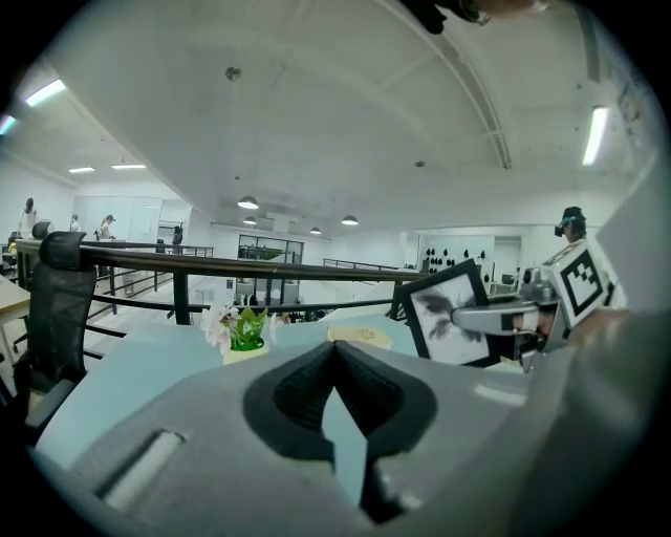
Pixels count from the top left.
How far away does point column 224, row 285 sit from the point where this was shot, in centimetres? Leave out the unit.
542.8

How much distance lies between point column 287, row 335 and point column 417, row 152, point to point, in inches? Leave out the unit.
140.6

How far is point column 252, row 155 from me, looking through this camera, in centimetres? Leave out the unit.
282.1

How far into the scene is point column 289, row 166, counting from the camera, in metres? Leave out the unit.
3.304

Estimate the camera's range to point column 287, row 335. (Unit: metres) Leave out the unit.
0.566

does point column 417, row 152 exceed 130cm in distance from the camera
yes

